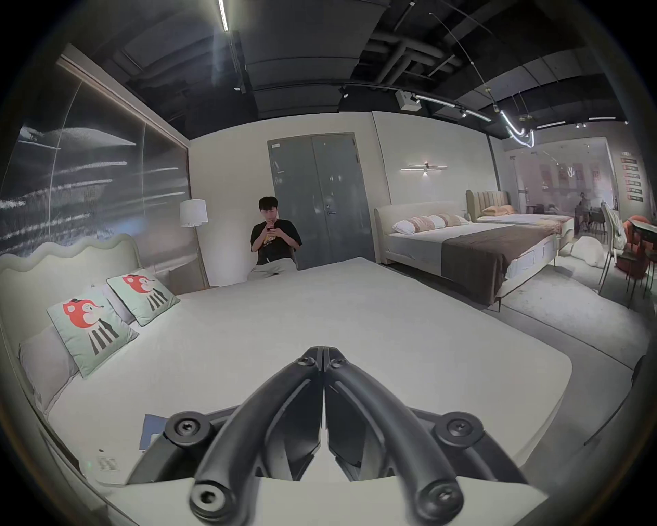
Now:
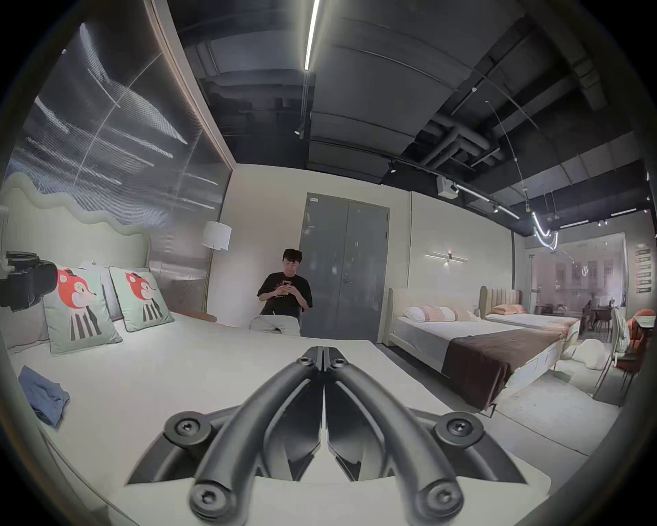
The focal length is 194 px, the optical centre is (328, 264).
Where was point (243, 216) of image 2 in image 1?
[212, 186]
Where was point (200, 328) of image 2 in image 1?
[204, 297]
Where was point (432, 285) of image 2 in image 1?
[415, 197]
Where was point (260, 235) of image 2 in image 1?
[234, 197]
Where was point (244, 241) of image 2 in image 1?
[221, 208]
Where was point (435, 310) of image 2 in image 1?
[424, 220]
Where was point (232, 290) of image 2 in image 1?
[226, 258]
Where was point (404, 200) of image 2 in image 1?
[366, 121]
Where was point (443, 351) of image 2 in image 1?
[438, 255]
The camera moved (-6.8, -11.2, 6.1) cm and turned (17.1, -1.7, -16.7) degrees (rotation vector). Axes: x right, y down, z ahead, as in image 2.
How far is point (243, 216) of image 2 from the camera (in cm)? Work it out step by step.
In image 1: (212, 186)
Lens distortion: too large to triangulate
Depth by eye ≈ 288.9 cm
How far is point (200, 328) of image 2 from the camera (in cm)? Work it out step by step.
In image 1: (204, 297)
Lens distortion: too large to triangulate
Depth by eye ≈ 106.0 cm
